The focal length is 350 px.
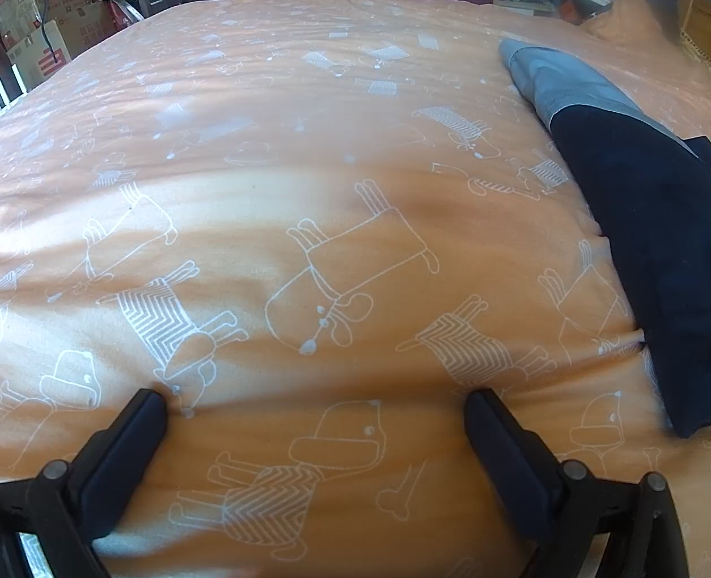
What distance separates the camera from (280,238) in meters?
0.122

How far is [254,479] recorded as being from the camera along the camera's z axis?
0.080m

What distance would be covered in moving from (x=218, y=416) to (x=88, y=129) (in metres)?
0.259

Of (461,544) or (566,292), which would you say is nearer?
(461,544)

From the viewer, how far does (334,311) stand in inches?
4.21

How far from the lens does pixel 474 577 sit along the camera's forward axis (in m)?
0.066

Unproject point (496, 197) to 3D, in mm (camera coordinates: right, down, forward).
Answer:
(64, -41, 144)

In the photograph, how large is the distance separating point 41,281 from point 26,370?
0.043 m

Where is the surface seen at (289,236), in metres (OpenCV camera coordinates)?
(-0.023, -0.019, 0.123)

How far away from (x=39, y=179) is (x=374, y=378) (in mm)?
246

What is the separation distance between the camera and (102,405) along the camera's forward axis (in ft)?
0.278

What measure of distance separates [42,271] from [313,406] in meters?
0.135

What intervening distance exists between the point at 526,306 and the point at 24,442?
0.605ft

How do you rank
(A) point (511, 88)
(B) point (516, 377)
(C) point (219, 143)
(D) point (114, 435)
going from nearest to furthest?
(D) point (114, 435), (B) point (516, 377), (C) point (219, 143), (A) point (511, 88)

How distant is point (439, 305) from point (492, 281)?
24mm

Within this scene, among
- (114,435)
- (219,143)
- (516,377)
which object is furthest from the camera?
(219,143)

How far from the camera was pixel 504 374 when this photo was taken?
9.9 cm

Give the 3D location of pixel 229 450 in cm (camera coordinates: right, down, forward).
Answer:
(-3.4, 4.5, 8.4)

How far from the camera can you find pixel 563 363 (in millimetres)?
99

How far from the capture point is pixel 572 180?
0.170 m

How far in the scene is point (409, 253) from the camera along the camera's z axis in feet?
0.400

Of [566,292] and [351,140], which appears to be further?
[351,140]
